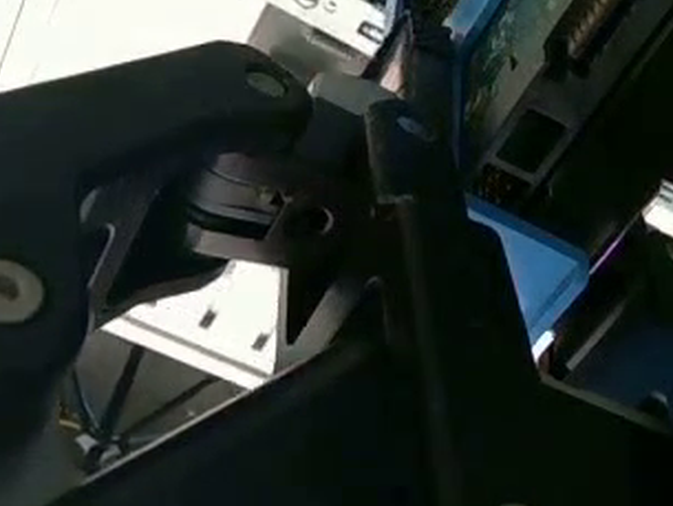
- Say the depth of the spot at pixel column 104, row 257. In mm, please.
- 98 millimetres
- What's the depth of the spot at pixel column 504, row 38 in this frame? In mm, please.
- 139 millimetres
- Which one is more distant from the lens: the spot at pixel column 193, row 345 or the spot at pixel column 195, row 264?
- The spot at pixel column 193, row 345
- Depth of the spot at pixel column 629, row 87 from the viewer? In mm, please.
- 118 millimetres
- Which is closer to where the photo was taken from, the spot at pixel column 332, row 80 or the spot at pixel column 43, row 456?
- The spot at pixel column 43, row 456
